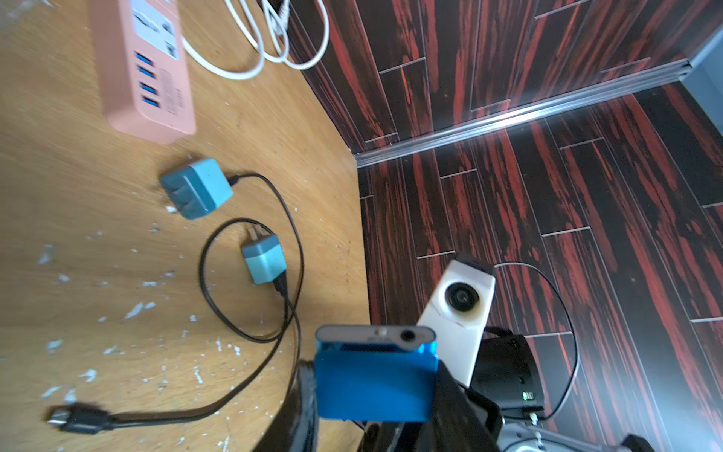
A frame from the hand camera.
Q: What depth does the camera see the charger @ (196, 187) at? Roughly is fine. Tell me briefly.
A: 221mm or so.
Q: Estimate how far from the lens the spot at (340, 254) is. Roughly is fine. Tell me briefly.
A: 581mm from the camera.
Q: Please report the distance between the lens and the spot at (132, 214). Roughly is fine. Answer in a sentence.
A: It's 193mm away.
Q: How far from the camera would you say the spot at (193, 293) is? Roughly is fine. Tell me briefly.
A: Approximately 228mm.
